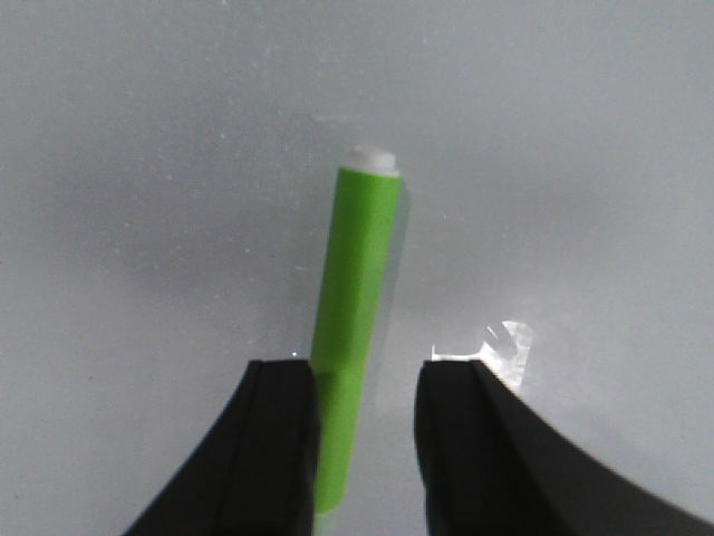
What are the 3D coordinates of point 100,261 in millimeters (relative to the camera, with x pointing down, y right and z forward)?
(2, -69, 151)

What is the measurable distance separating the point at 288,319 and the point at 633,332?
0.09 metres

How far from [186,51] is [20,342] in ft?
0.31

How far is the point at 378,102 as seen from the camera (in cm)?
13.9

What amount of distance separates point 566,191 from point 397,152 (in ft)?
0.14

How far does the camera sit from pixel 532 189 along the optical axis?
141 mm

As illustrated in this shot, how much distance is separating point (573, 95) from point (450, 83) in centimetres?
3.0

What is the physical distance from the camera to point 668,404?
14.9 centimetres

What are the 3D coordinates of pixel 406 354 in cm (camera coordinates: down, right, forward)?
(2.7, 1.5, 15.0)

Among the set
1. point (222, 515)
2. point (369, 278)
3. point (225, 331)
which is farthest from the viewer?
point (225, 331)

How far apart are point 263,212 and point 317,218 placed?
14 mm

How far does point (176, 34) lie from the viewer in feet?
0.46

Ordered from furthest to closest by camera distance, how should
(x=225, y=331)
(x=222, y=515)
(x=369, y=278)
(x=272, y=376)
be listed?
(x=225, y=331)
(x=369, y=278)
(x=272, y=376)
(x=222, y=515)

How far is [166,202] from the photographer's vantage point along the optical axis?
14.7cm

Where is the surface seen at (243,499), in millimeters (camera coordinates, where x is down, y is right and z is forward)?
(33, -15, 74)

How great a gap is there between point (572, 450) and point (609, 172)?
84 millimetres

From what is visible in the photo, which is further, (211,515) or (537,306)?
(537,306)

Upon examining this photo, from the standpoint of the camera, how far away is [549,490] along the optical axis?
0.07 metres

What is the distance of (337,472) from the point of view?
147 millimetres

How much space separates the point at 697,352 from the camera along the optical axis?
0.479 ft

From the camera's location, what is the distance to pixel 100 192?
0.483 feet

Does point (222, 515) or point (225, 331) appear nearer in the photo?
point (222, 515)

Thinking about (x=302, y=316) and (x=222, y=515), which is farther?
(x=302, y=316)
